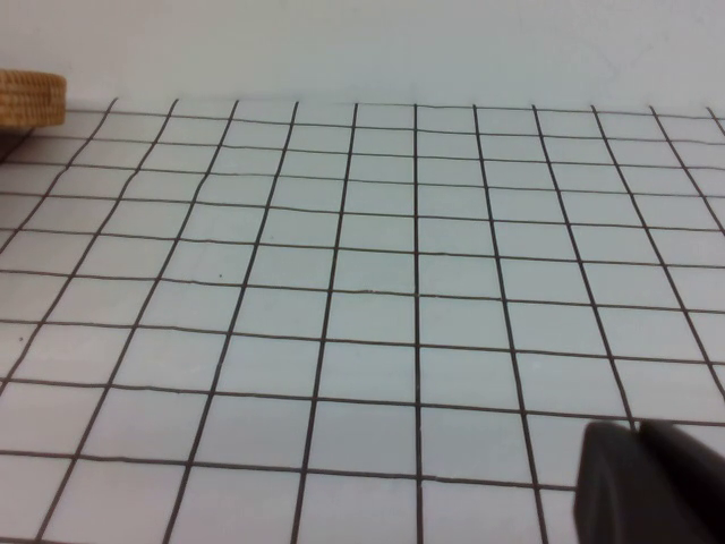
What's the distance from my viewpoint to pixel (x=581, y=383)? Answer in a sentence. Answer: The camera sees pixel (x=581, y=383) at a depth of 0.289 m.
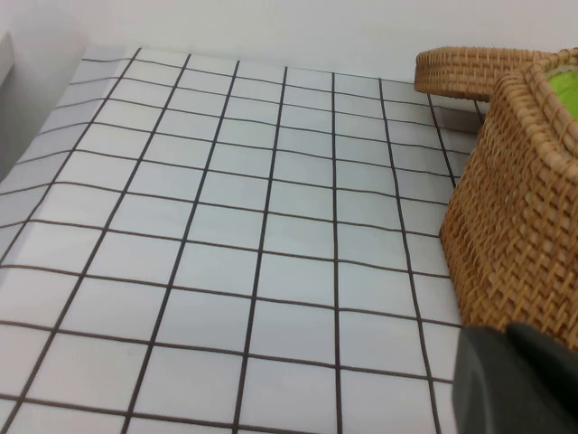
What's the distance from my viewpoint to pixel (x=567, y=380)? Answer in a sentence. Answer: The camera sees pixel (x=567, y=380) at a depth of 0.087 m.
